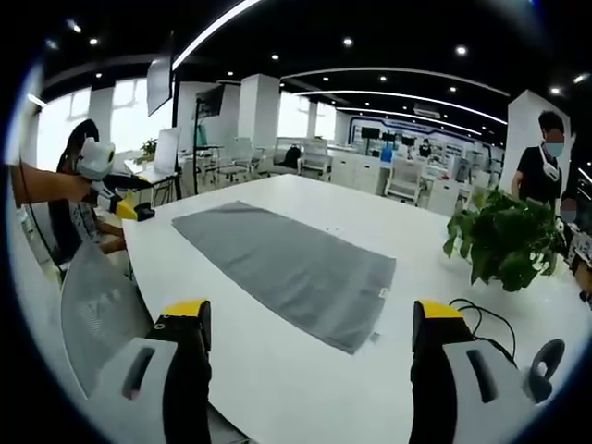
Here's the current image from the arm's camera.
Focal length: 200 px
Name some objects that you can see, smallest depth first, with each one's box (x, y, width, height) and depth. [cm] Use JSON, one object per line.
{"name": "gray cloth", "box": [173, 202, 222, 152], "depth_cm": 42.1}
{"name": "white cabinet", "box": [427, 180, 34, 36], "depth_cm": 214.9}
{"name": "green potted plant", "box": [135, 138, 21, 27], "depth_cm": 228.4}
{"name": "white office chair", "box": [385, 158, 39, 46], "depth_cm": 244.5}
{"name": "white cabinet", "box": [331, 154, 50, 40], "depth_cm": 278.5}
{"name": "black backpack", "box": [278, 145, 24, 24], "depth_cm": 300.2}
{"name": "white office chair", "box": [299, 139, 31, 40], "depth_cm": 310.5}
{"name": "white office chair", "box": [218, 138, 35, 45], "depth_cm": 348.8}
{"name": "black monitor", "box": [361, 127, 19, 13], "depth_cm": 497.6}

